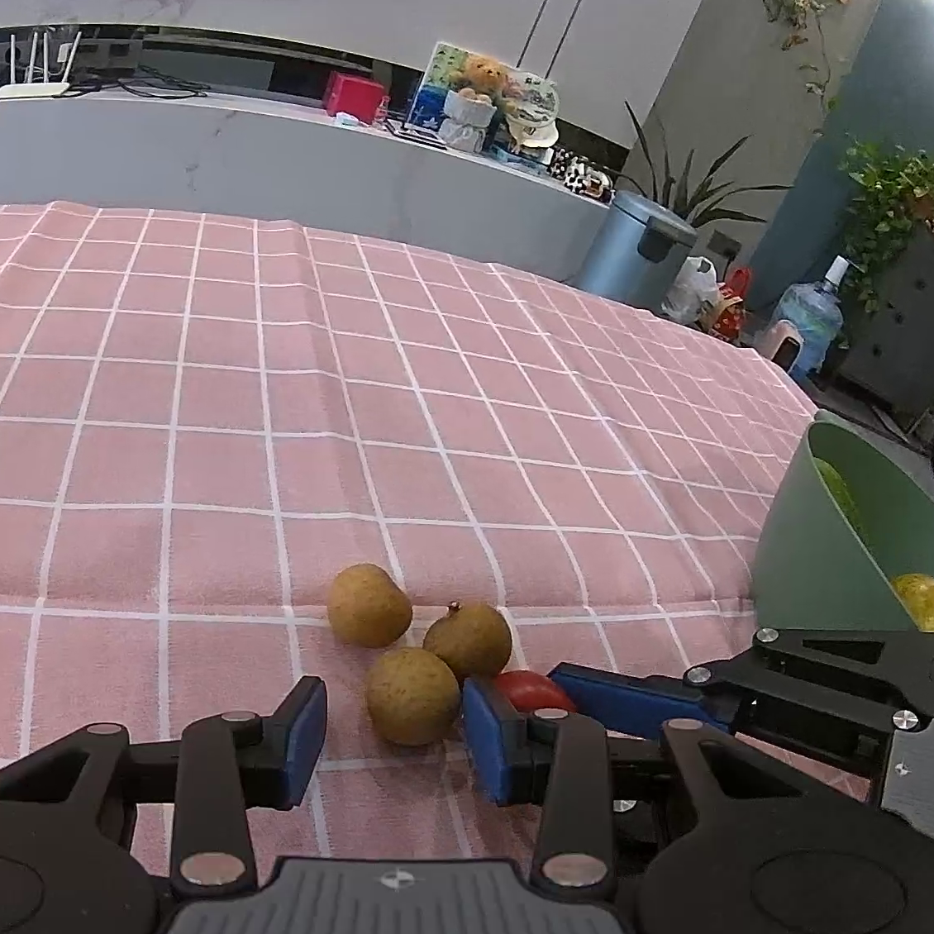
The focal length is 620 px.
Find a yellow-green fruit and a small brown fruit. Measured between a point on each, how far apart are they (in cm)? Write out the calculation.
Yellow-green fruit: pixel (413, 698), depth ≈ 16.2 cm
Small brown fruit: pixel (367, 608), depth ≈ 18.4 cm
Offset across the image ≈ 2.5 cm
Depth offset = 18.4 − 16.2 = 2.2 cm
Straight-line distance = √(offset across the image² + depth offset²) = √(2.5² + 2.2²) = 3.3 cm
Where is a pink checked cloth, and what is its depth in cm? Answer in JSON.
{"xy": [59, 466], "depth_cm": 20.2}
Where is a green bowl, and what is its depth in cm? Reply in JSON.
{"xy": [817, 574], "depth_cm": 20.5}
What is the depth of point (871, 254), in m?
1.75
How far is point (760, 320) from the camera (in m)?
2.19
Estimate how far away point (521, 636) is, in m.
0.22
